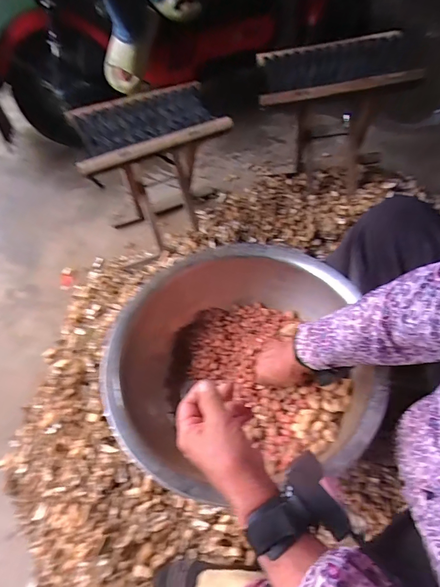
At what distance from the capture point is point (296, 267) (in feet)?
2.35

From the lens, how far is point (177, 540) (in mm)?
668

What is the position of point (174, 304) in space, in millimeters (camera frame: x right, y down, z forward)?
(-96, 23, 785)

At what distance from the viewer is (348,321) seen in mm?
462

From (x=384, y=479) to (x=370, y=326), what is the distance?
0.36m

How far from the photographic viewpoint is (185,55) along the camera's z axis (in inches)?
40.54

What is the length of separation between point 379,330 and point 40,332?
0.80 m

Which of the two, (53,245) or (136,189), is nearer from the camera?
(136,189)

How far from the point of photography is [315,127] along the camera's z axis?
112.2 cm

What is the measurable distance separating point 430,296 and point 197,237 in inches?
24.67

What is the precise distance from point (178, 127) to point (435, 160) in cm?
68.6

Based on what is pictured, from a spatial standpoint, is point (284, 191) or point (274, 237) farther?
point (284, 191)

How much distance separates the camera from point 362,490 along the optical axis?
2.090 feet

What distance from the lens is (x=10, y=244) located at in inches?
42.31

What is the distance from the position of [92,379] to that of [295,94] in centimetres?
70.3

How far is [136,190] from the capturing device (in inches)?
34.15

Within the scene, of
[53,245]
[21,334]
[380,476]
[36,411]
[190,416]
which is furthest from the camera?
[53,245]

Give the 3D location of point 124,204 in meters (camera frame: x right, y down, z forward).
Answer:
(-0.278, -0.261, 1.087)

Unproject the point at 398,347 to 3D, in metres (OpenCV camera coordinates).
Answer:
(0.209, 0.063, 0.436)

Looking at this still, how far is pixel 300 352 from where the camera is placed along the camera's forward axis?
548 millimetres

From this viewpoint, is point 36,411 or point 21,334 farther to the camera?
point 21,334

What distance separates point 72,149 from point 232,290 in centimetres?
75.6

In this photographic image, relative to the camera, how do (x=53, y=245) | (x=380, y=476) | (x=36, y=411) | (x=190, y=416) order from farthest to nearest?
(x=53, y=245)
(x=36, y=411)
(x=380, y=476)
(x=190, y=416)
